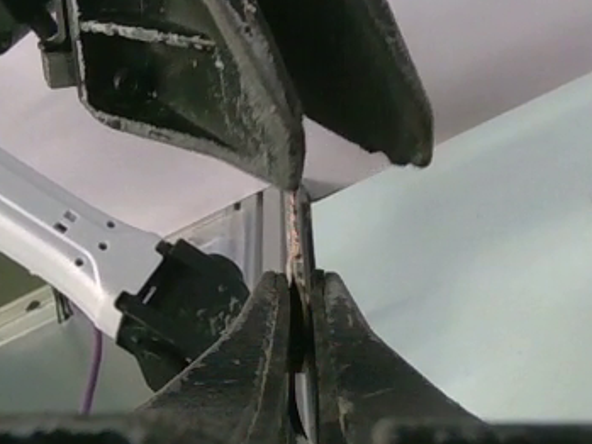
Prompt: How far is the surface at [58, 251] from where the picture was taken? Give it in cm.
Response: about 47.5 cm

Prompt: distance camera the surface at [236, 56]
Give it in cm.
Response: about 14.5 cm

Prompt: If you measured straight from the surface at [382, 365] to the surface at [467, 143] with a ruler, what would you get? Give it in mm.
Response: about 627 mm

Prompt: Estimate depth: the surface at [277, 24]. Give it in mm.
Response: about 181 mm

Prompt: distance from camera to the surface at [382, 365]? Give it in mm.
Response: about 95 mm

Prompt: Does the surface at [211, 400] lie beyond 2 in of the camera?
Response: yes

